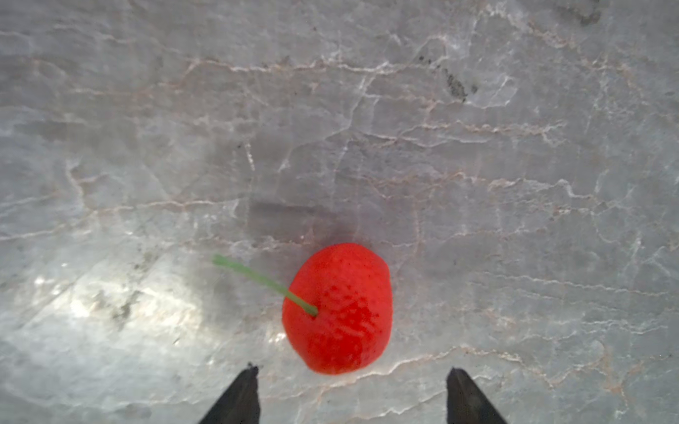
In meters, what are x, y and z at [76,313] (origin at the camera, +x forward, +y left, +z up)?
(0.114, 0.086, -0.031)

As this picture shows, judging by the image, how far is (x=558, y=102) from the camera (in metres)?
0.14

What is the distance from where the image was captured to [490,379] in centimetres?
16.5

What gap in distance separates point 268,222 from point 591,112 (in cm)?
14.8

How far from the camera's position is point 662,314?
0.19m

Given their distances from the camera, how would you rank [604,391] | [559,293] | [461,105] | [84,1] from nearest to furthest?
[84,1] → [461,105] → [559,293] → [604,391]

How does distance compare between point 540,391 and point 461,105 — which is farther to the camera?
point 540,391

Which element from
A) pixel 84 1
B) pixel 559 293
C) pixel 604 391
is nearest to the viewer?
pixel 84 1

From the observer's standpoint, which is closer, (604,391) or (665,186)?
(665,186)

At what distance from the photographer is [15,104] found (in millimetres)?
98

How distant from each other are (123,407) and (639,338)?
256 millimetres

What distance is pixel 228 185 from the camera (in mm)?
116

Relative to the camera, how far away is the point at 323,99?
0.382ft

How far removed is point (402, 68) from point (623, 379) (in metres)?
0.21

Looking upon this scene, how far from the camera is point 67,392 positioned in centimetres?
11.9

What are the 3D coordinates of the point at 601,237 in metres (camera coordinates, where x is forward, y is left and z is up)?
(0.162, -0.131, -0.012)

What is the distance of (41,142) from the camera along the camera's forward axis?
101 millimetres

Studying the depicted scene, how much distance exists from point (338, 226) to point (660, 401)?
0.24 metres

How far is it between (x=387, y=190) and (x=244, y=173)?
0.05 meters

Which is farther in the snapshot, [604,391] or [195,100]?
[604,391]

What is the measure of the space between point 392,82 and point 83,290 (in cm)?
12.4

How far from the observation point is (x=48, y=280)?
0.361 feet

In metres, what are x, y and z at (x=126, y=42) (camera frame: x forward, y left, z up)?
(0.100, 0.063, 0.048)
